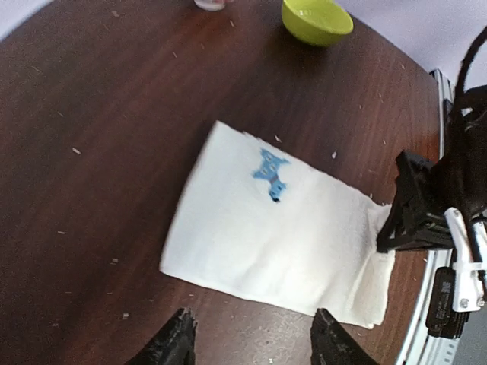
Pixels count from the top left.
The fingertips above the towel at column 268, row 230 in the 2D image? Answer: No.
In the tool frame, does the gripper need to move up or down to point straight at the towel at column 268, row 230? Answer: It's down in the gripper's frame.
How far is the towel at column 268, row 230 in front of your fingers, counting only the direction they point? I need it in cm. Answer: 13.3 cm along the approach axis.
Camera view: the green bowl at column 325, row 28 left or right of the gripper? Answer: Right, I think.
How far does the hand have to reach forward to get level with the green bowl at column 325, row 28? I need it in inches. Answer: Around 11.2 in forward.
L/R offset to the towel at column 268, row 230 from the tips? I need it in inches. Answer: Probably 0.6 in to the right.
